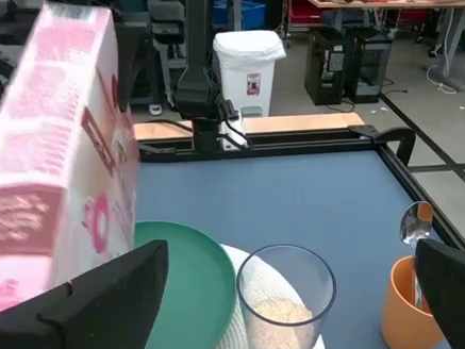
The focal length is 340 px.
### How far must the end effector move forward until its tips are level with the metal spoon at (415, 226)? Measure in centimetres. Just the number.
22.2

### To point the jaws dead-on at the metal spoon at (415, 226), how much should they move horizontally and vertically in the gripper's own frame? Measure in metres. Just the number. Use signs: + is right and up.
[0.155, -0.099]

